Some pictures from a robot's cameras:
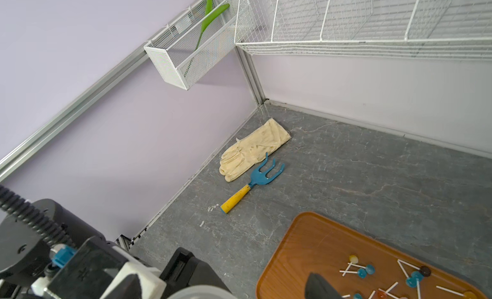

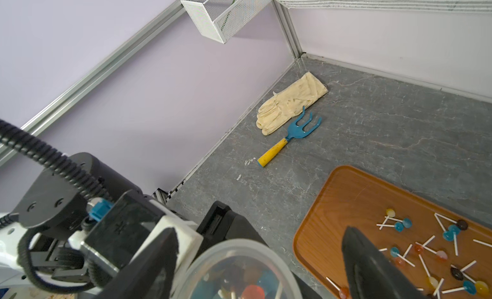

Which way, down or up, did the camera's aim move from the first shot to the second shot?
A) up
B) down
B) down
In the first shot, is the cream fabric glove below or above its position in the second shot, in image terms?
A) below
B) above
A) below
